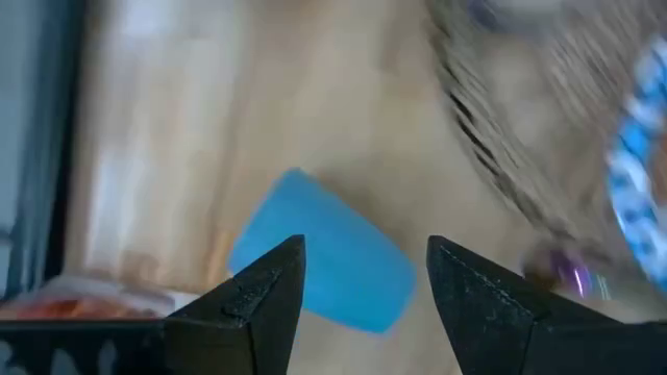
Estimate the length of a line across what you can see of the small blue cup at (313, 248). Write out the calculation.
Physical span: about 10.4 cm
Edges: (253, 214), (407, 303)
Apparent span = sqrt((407 - 253)^2 + (303 - 214)^2) = 178 px
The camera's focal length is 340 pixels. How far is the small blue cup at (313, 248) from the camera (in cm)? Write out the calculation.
Distance = focal length * physical span / apparent span = 340 * 10.4 / 178 = 19.9 cm
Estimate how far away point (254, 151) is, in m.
0.259
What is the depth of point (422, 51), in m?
0.226
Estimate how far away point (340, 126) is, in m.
0.244
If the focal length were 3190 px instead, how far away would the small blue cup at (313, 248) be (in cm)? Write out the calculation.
Distance = focal length * physical span / apparent span = 3190 * 10.4 / 178 = 186.4 cm
